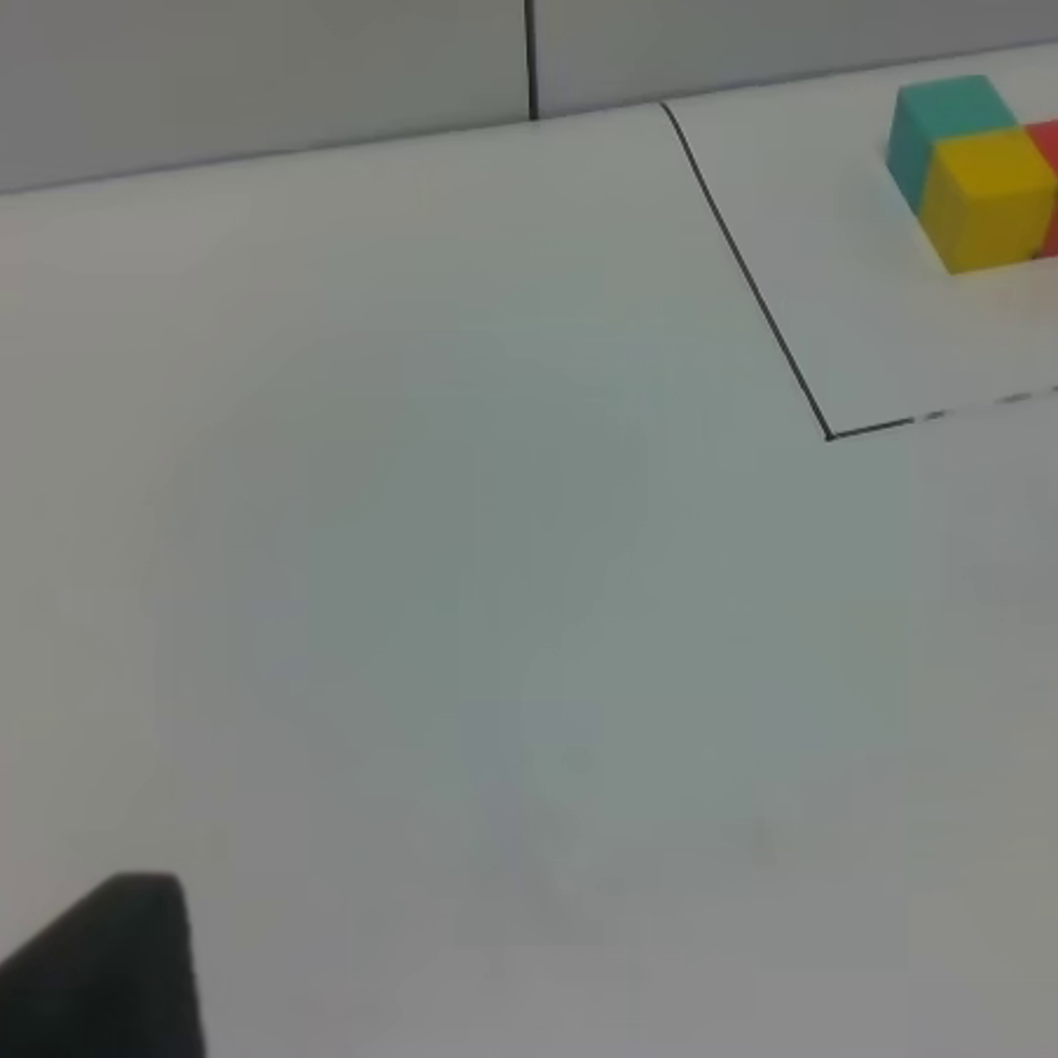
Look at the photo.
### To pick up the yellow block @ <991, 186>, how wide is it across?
About 5.6 cm.

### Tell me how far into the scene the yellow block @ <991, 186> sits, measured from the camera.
About 58.1 cm.

